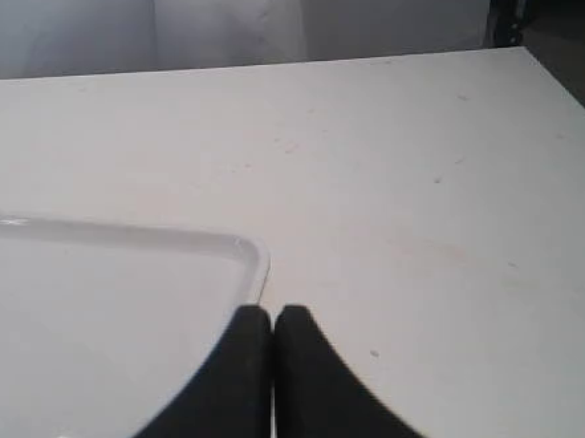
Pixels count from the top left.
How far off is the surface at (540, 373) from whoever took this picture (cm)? 34.7 centimetres
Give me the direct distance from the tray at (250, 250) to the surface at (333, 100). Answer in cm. 25.3 centimetres
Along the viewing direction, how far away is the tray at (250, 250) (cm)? 42.4 centimetres
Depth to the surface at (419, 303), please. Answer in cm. 39.2 centimetres
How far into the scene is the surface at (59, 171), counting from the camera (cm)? 51.8 centimetres
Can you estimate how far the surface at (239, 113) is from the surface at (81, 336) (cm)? 29.8 centimetres
